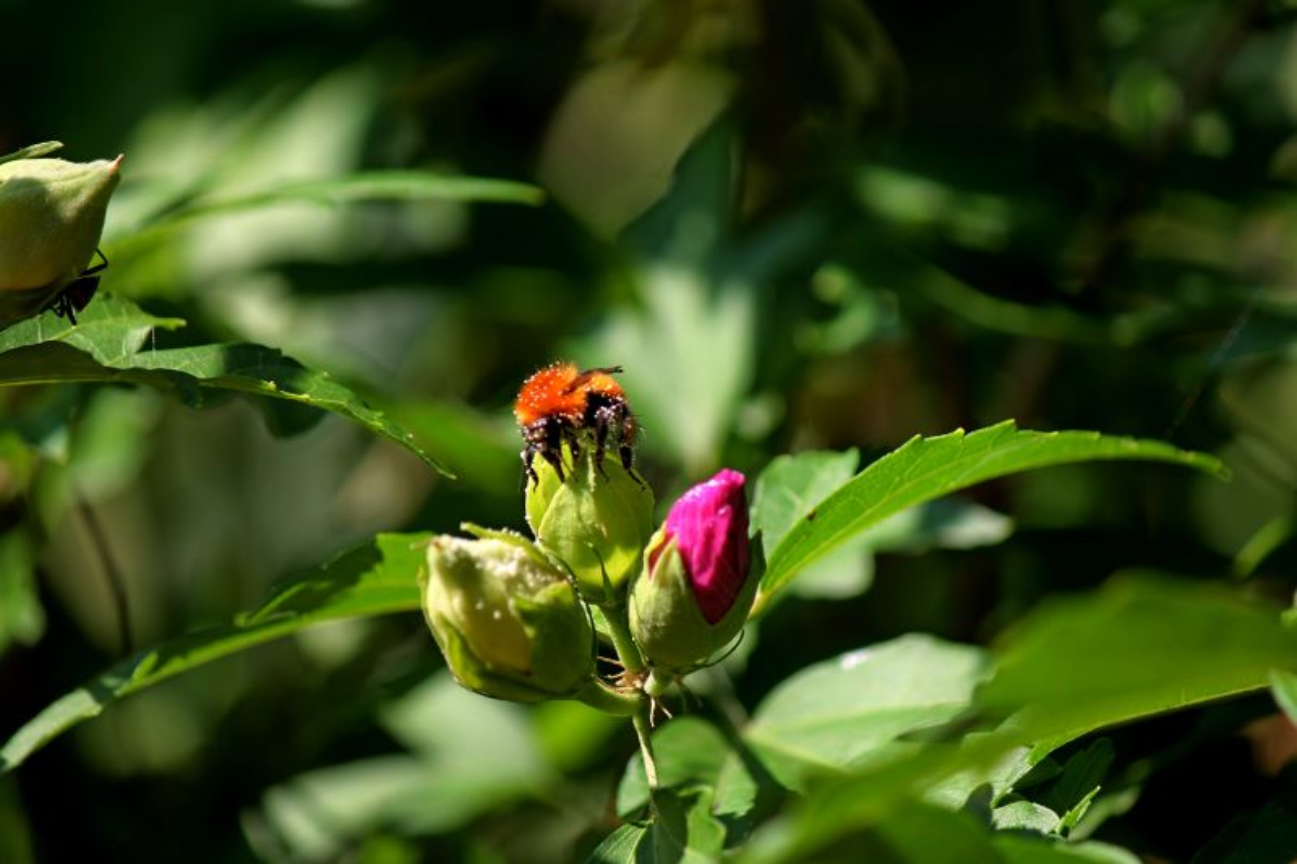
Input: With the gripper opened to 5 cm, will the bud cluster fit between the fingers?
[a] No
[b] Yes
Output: b
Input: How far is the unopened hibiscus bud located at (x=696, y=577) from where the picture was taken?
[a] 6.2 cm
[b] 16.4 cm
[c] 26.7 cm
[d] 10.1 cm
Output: c
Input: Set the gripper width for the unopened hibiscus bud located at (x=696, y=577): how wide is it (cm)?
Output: 1.3 cm
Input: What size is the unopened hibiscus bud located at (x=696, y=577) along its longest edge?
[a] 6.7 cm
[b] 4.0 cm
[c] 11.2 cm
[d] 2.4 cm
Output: d
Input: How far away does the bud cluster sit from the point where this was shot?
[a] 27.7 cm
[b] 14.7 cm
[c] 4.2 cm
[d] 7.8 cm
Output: a
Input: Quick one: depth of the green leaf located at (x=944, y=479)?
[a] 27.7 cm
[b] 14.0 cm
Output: a
